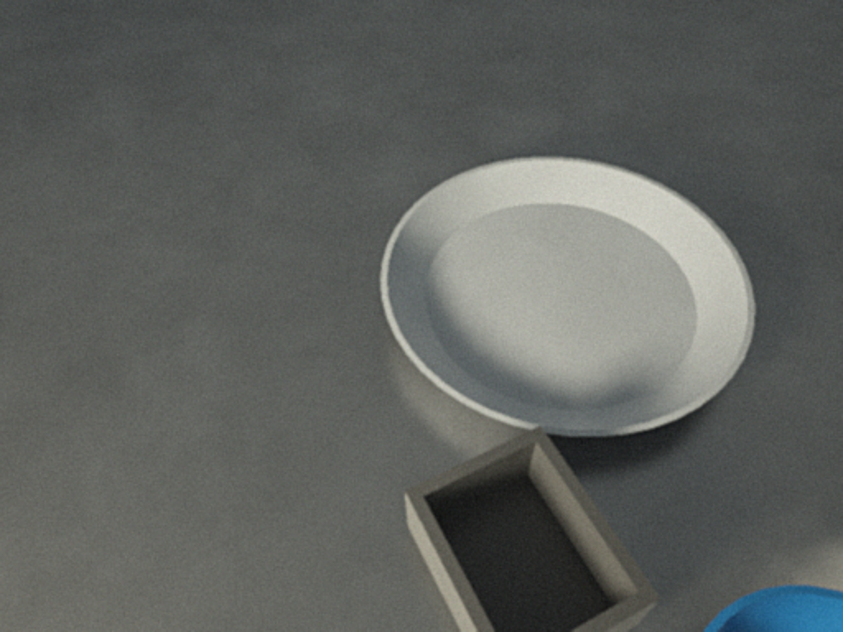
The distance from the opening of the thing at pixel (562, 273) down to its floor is 1.6 centimeters.
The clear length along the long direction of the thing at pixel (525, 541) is 6.4 centimeters.
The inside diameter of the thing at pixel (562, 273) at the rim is 17.8 centimeters.
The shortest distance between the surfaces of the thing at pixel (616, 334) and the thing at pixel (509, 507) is 0.6 centimeters.
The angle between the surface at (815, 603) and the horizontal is 70 degrees.
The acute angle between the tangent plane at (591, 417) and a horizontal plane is 39 degrees.
